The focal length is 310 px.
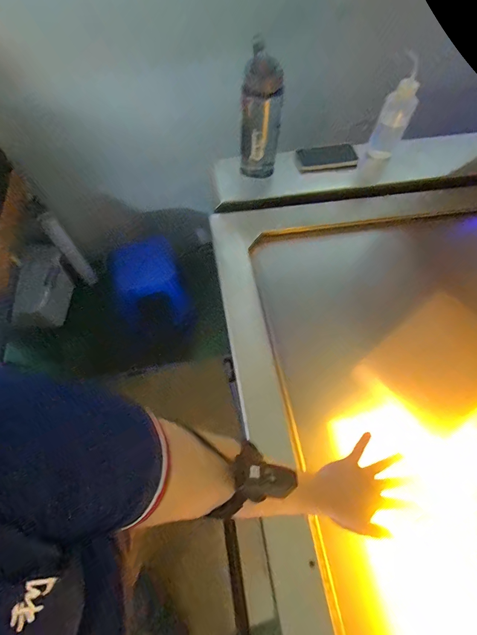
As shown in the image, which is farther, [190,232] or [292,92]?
[190,232]

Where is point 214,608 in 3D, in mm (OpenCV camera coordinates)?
(-35, 430, 457)

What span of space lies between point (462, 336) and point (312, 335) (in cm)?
44.9

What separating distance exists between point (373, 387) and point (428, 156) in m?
0.765

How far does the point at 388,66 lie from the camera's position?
684 millimetres

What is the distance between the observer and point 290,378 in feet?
3.755

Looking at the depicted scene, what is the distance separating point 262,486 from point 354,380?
86.4 cm

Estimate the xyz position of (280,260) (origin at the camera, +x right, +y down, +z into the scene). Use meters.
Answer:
(0.140, -0.190, 1.023)

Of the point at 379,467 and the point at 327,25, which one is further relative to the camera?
the point at 327,25

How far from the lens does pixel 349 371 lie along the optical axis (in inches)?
42.91

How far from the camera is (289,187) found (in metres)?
0.851

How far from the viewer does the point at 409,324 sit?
39.46 inches

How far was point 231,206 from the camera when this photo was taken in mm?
785

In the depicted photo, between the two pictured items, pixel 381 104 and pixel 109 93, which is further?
pixel 381 104

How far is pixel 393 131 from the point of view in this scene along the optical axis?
78.5 cm

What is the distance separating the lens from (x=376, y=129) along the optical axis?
779 millimetres

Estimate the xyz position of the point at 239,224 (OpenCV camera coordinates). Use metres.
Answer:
(0.003, -0.243, 0.806)

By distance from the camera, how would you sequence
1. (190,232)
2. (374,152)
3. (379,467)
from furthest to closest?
1. (190,232)
2. (374,152)
3. (379,467)

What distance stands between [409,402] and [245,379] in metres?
0.693

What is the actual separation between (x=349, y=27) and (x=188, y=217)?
1057mm

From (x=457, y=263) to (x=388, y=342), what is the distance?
0.309 metres

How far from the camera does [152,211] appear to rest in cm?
159.9

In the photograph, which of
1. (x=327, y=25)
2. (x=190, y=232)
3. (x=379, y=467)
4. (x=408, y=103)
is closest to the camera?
(x=379, y=467)
